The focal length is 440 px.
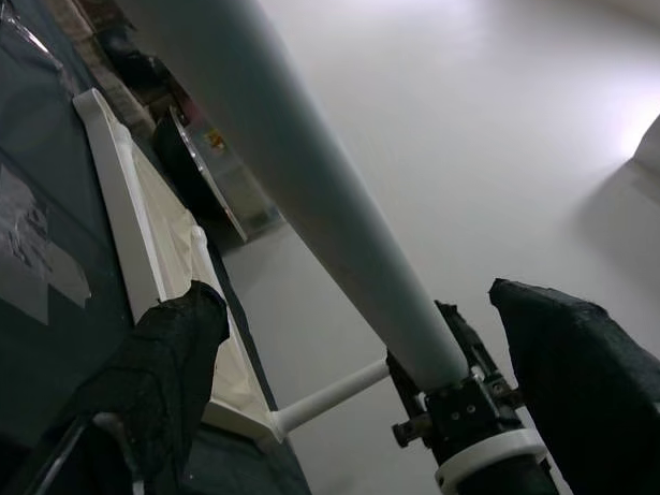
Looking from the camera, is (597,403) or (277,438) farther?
(277,438)

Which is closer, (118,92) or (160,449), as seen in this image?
(160,449)

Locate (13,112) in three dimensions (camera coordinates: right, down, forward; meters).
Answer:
(-0.329, -0.141, 0.457)

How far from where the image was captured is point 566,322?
0.261ft

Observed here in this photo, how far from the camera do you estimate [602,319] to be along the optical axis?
0.078 meters

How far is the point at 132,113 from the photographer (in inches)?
49.10

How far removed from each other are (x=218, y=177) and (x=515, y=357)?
1114 mm

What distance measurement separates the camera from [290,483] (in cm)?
79.1

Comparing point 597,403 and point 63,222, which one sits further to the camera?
point 63,222

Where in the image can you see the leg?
(307, 194)

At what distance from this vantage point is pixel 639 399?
62 mm

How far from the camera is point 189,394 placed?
3.18 inches

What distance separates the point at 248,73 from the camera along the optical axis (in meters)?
0.114

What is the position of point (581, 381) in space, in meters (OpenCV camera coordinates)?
(0.042, 0.023, 0.073)

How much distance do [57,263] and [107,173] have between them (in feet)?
0.814

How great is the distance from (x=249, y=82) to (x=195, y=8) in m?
0.022

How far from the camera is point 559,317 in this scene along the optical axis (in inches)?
3.20

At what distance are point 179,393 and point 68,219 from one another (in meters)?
0.454
